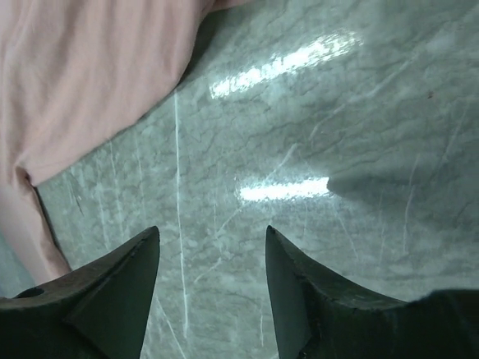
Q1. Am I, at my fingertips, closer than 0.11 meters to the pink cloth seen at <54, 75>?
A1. Nope.

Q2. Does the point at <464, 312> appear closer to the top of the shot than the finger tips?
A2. Nope.

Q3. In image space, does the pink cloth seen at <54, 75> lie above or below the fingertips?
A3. Above.

